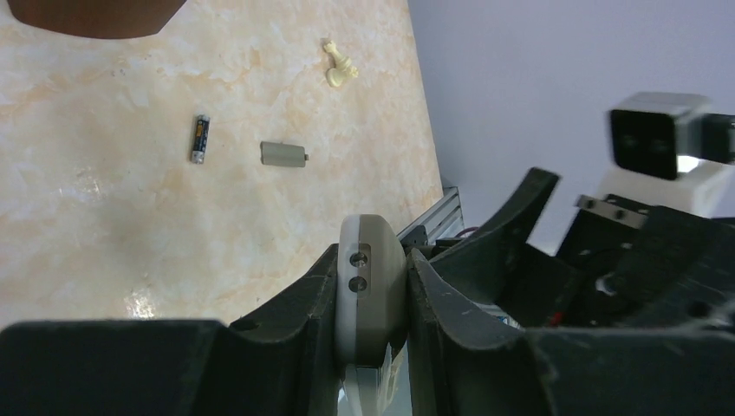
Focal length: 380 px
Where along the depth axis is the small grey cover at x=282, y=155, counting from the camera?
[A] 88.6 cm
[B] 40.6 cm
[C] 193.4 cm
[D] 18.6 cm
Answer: [B]
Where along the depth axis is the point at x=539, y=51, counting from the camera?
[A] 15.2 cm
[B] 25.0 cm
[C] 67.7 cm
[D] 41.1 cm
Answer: [C]
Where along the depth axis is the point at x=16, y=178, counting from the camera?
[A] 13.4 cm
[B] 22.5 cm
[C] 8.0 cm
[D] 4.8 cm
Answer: [B]
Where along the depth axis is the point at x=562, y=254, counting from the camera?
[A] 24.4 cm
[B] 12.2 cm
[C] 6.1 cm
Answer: [A]
